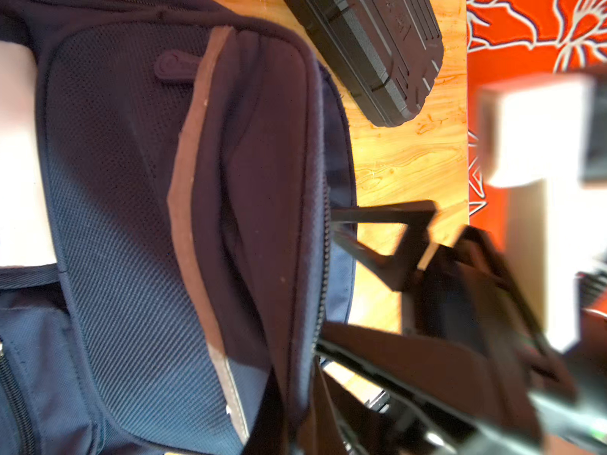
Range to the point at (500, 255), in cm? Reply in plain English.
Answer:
The z-distance from the camera to the point at (500, 255) is 13.7 cm.
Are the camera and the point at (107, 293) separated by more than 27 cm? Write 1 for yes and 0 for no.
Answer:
0
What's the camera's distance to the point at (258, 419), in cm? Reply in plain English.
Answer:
Relative to the camera, the point at (258, 419) sits at a depth of 6.2 cm.
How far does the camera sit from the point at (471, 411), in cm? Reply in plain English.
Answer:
The depth of the point at (471, 411) is 7.3 cm.
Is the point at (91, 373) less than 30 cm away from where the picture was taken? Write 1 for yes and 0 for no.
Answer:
1
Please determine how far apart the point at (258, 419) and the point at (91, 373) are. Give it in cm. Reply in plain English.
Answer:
The 3D distance between the point at (258, 419) and the point at (91, 373) comes to 12.4 cm.
